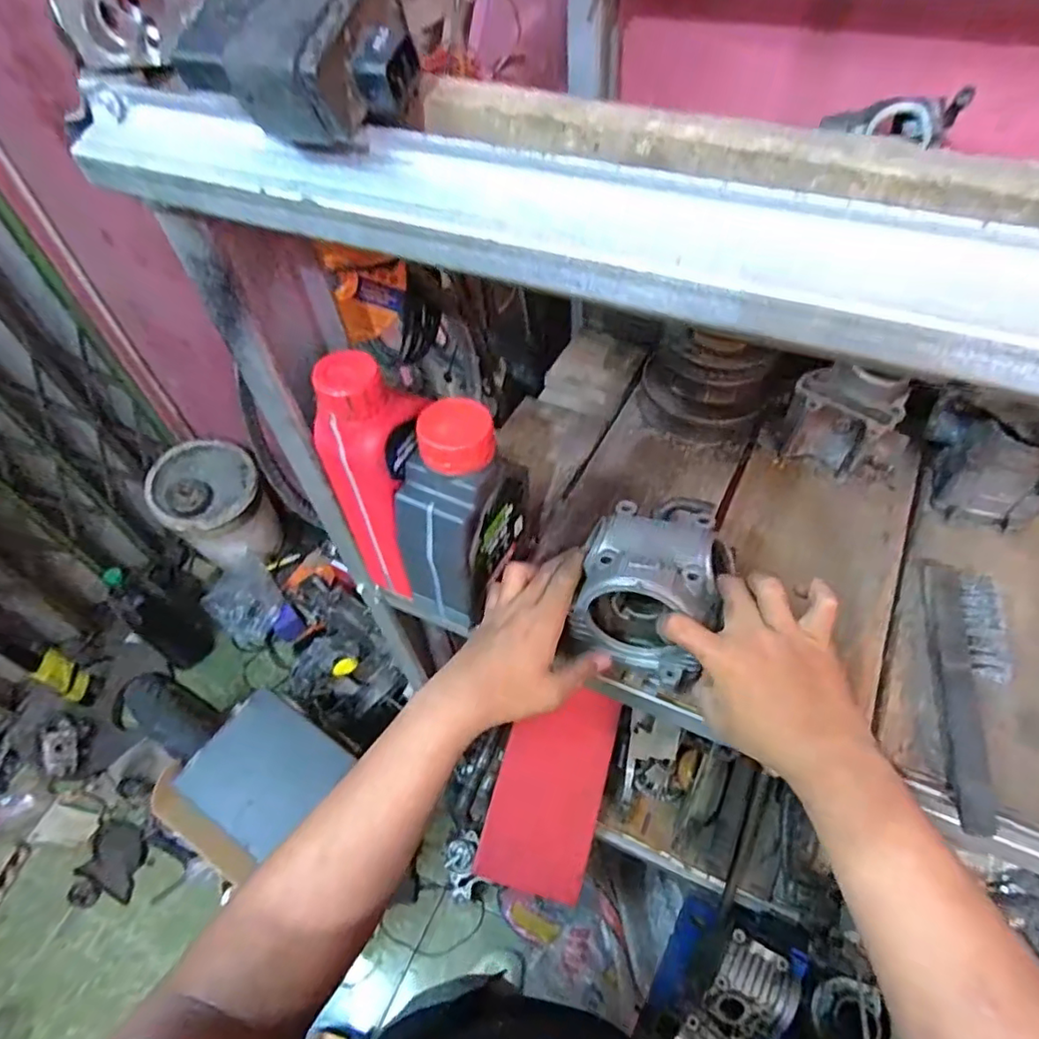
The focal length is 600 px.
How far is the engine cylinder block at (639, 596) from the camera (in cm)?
50.1
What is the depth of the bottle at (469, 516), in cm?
48.2
